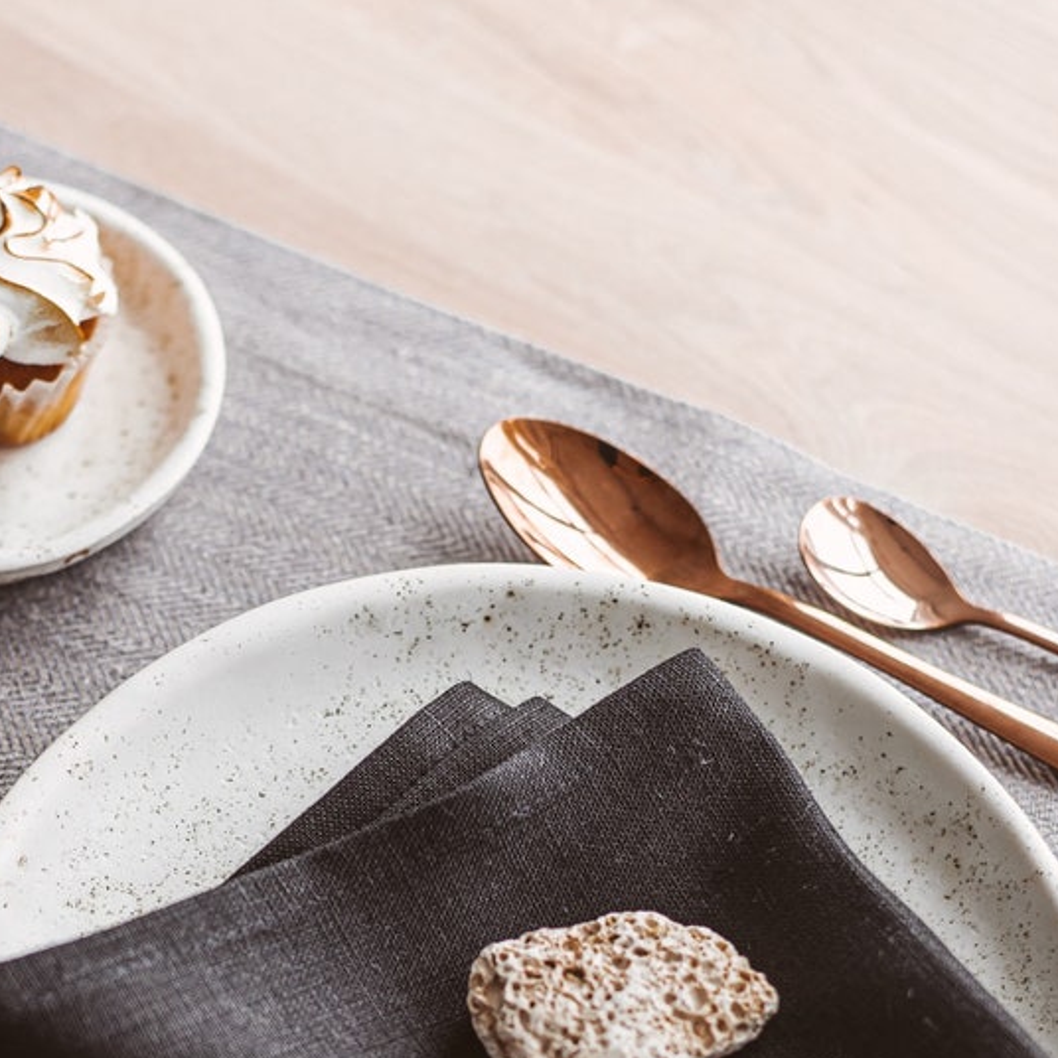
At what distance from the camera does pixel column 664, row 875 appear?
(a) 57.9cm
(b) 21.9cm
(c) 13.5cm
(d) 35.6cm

a

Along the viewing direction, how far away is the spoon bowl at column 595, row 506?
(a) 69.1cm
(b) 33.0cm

a

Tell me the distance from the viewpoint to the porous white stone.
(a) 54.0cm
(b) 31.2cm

a

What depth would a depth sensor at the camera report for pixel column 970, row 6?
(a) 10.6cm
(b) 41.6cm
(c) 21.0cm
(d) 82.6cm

d

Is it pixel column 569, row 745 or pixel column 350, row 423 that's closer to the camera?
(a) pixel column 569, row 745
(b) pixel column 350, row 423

a

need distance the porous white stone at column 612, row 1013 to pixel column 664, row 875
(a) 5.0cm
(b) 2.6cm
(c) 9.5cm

a

